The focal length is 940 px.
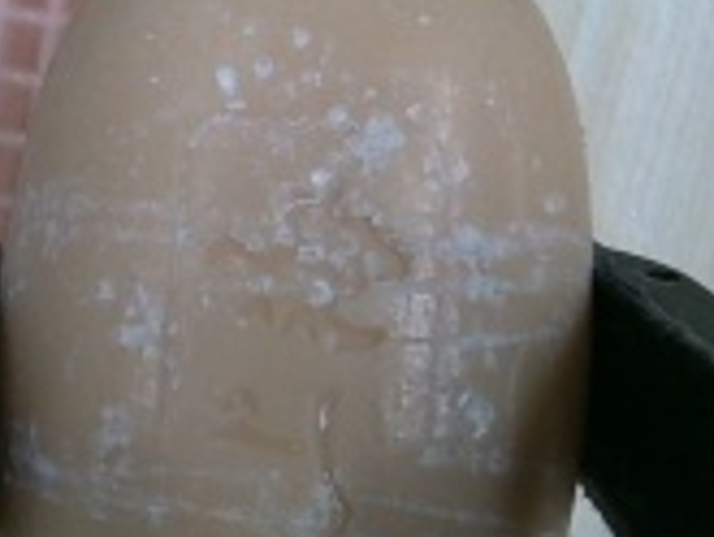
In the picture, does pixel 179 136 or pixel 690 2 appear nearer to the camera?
pixel 179 136

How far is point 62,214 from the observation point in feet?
0.252

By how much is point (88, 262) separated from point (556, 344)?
41 mm

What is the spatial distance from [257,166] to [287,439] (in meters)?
0.022

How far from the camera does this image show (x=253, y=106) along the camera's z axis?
76 mm

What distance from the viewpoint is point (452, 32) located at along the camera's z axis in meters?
0.081

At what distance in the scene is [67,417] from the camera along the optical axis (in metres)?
0.076

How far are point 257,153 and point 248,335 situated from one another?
15 mm

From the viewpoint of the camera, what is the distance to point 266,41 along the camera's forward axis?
7.7 centimetres

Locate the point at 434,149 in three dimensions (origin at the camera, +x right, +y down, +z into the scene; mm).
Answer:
(6, -10, 79)

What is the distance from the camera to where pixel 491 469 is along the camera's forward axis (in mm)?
81

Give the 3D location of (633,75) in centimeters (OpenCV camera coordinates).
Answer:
(4.8, -3.4, 17.5)

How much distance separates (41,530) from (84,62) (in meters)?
0.041

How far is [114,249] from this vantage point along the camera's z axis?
7.5cm

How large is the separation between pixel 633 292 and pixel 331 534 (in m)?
0.035

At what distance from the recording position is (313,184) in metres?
0.076

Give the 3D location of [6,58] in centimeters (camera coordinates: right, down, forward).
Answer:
(-5.6, -3.4, 14.3)

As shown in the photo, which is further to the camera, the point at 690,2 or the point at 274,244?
the point at 690,2

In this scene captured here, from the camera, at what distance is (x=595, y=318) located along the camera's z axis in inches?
3.68

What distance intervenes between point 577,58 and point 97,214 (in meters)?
0.119

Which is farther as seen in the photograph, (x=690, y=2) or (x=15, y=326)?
(x=690, y=2)
